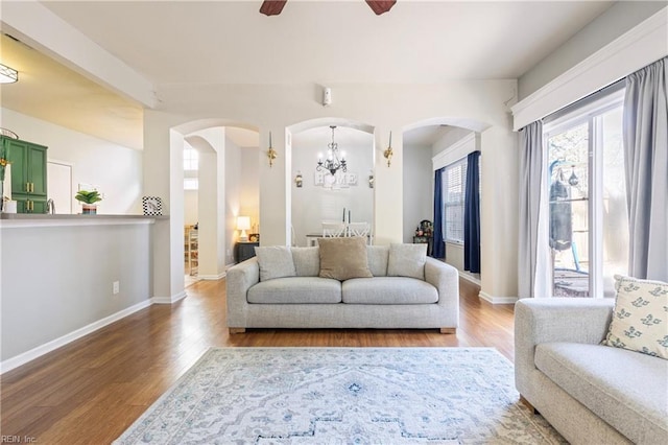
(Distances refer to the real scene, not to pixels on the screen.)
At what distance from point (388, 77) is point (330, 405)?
11.6ft

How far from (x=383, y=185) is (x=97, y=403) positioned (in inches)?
131

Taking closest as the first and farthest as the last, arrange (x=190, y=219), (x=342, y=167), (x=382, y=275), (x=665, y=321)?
(x=665, y=321) → (x=382, y=275) → (x=342, y=167) → (x=190, y=219)

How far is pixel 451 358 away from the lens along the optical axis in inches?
93.0

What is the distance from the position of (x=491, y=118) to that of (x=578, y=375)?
339 cm

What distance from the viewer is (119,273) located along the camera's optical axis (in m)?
3.46

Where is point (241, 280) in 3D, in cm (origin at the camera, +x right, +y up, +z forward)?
(-87, -54, 288)

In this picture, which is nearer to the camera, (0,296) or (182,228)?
(0,296)

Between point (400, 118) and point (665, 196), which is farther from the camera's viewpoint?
point (400, 118)

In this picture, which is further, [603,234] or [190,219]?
[190,219]

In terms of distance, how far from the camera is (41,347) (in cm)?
247

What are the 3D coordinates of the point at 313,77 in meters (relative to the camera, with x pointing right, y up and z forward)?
(-0.25, 1.79, 3.80)

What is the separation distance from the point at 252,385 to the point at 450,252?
5202 mm

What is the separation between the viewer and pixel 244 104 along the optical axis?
13.0 ft

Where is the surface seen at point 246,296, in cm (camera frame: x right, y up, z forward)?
(-82, -69, 290)

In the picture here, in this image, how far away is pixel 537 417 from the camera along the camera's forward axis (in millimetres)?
1668

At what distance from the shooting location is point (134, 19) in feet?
8.89

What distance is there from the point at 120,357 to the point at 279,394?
146 centimetres

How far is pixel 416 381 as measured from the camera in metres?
2.03

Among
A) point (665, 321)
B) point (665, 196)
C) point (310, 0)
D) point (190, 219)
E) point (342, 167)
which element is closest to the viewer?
point (665, 321)

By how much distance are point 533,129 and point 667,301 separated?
2521 mm

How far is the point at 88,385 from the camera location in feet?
6.66

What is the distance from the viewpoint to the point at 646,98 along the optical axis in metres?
2.13
